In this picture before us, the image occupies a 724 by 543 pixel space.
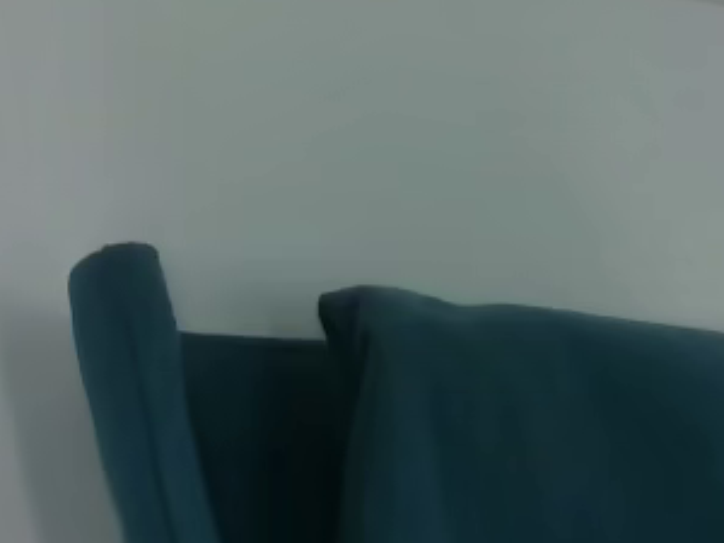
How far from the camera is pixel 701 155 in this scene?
36.0 cm

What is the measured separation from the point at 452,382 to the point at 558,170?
0.342 feet

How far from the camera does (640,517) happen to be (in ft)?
0.817

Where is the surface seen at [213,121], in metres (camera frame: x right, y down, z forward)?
(-0.030, -0.030, 0.295)

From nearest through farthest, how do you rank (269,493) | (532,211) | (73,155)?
(269,493) < (73,155) < (532,211)

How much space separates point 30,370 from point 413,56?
13.1cm

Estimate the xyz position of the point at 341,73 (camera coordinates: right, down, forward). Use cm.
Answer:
(-0.4, -4.3, 32.1)

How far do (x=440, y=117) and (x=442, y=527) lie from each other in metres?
0.123

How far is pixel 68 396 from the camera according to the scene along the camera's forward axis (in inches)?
9.61

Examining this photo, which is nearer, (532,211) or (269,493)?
(269,493)

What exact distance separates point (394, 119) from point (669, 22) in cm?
10.2

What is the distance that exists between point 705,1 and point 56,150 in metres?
0.200

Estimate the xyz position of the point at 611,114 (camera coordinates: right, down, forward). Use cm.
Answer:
(5.8, -3.7, 35.4)

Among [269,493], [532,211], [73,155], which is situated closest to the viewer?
[269,493]

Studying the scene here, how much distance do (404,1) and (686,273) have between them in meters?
0.089

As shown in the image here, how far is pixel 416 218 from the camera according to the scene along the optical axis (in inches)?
12.01

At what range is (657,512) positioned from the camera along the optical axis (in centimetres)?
25.1

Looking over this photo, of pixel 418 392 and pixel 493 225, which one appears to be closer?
pixel 418 392

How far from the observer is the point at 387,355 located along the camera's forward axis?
0.781ft

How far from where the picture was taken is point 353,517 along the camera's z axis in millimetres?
226

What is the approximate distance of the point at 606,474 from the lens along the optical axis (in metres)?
0.250

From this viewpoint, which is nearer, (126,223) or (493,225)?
(126,223)

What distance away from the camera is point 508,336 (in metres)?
0.256
